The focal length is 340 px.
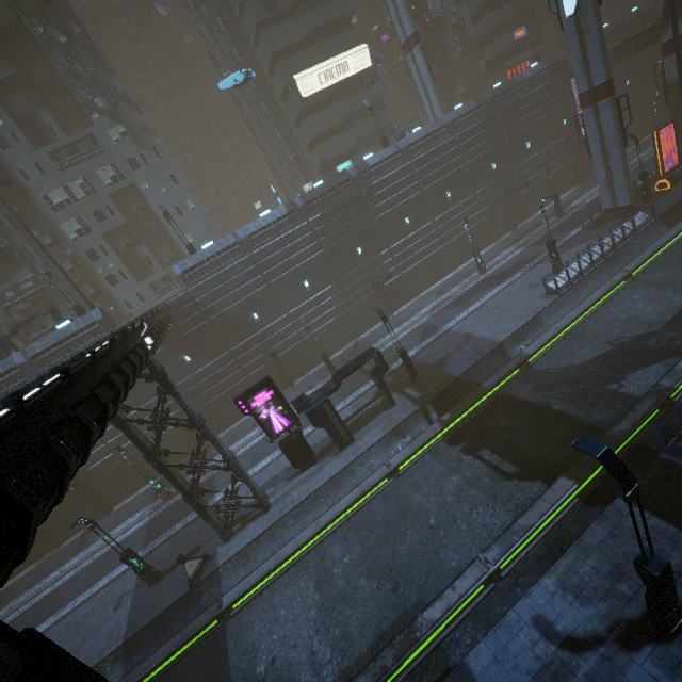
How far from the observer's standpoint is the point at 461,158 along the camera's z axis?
3497 centimetres

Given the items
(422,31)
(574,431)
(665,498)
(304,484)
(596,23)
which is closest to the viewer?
(665,498)

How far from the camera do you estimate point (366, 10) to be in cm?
5153

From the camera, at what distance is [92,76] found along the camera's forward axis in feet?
106

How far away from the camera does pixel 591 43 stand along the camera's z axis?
23188 mm

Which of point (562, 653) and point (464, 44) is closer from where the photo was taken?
point (562, 653)

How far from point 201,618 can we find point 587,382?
21.4 metres

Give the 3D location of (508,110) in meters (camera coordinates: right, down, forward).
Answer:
(17.76, -24.42, 36.09)

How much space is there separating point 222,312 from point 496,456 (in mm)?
22993

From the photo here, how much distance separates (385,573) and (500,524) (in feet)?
16.4

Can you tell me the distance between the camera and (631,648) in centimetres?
826

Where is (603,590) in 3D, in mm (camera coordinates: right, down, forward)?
(7222, 6870, 9375)

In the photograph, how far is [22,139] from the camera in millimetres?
32969

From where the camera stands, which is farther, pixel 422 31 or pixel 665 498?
pixel 422 31

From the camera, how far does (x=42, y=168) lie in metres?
34.0

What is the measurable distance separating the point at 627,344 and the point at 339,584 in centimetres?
1845

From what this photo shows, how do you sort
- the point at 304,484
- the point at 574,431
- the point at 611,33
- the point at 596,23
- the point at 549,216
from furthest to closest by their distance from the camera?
1. the point at 611,33
2. the point at 549,216
3. the point at 596,23
4. the point at 304,484
5. the point at 574,431

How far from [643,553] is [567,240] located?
2912 cm

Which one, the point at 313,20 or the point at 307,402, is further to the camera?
the point at 313,20

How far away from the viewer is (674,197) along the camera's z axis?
26.7 m

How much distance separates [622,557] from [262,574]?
1397cm

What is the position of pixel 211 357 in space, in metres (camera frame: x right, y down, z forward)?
(-11.17, 1.42, 29.41)

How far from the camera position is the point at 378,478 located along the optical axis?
17.3 metres
